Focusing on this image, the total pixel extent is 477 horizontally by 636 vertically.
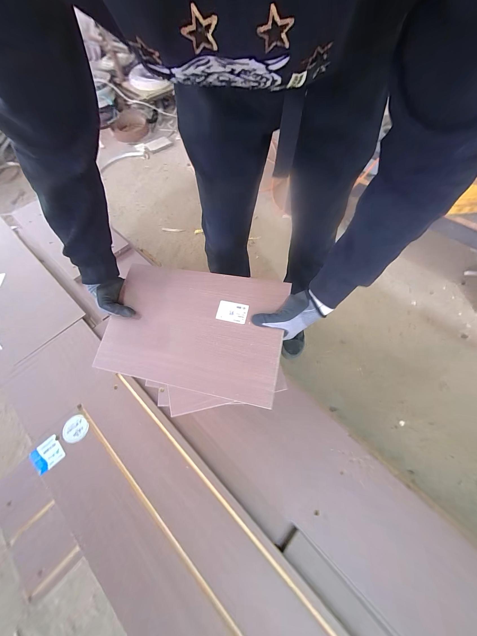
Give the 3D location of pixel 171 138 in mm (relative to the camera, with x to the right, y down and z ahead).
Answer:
(-553, -1486, 1866)

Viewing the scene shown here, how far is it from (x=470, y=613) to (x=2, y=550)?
117.6 centimetres

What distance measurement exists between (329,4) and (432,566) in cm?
84.2

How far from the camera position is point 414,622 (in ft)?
1.319

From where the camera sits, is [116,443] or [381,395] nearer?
[116,443]

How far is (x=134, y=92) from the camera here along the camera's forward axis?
1.932m

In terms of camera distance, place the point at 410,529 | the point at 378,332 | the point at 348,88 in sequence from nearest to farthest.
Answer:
1. the point at 348,88
2. the point at 410,529
3. the point at 378,332

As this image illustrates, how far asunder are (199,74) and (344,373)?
38.51 inches

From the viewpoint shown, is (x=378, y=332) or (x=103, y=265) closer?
(x=103, y=265)

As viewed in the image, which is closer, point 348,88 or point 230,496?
point 348,88

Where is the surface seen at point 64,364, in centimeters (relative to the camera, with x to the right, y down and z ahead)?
(-49.5, 13.1, 64.0)

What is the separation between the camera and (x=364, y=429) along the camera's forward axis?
2.661 feet

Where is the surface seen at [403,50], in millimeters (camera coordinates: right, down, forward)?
(144, -233, 196)

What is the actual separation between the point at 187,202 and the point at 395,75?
148.0cm

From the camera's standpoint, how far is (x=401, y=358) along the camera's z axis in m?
0.957

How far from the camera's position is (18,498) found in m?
0.516

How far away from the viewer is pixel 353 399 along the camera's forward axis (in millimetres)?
874

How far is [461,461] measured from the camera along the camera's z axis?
759 mm

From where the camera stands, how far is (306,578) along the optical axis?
0.437 metres

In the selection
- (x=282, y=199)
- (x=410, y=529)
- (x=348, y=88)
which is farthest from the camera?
(x=282, y=199)

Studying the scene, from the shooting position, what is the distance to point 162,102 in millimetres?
2007

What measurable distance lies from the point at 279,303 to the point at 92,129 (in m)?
0.399

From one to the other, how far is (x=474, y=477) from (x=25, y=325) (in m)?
1.575
